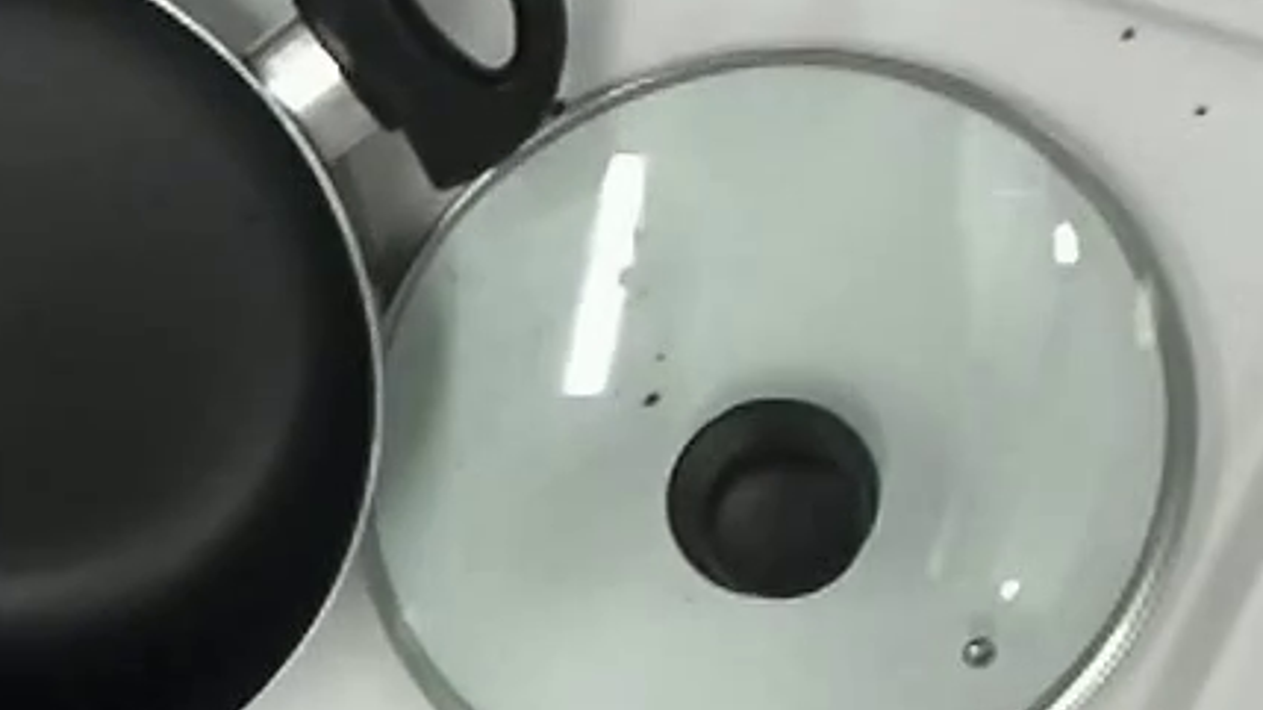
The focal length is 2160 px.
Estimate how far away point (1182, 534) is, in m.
0.661
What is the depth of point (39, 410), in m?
0.682
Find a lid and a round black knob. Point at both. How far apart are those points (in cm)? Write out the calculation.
Lid: pixel (784, 346), depth ≈ 64.6 cm
Round black knob: pixel (769, 469), depth ≈ 62.3 cm
Gap across the image ≈ 3.9 cm
Depth gap = 64.6 - 62.3 = 2.3 cm
Distance = √(gap across the image² + depth gap²) = √(3.9² + 2.3²) = 4.5 cm
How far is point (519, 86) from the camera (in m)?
0.512
